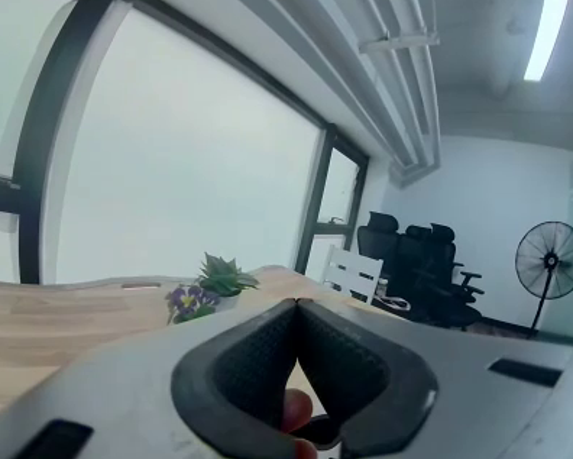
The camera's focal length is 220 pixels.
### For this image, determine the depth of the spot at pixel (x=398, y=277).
202.5 centimeters or so.

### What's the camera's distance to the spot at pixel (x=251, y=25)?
Estimated at 68.0 centimeters.

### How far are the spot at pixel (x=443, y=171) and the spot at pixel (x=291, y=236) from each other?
Just about 247.7 centimeters.

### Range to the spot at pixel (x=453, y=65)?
I'd estimate 188.2 centimeters.

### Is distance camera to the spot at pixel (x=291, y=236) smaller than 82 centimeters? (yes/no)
no

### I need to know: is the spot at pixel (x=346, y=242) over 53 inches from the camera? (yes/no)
yes

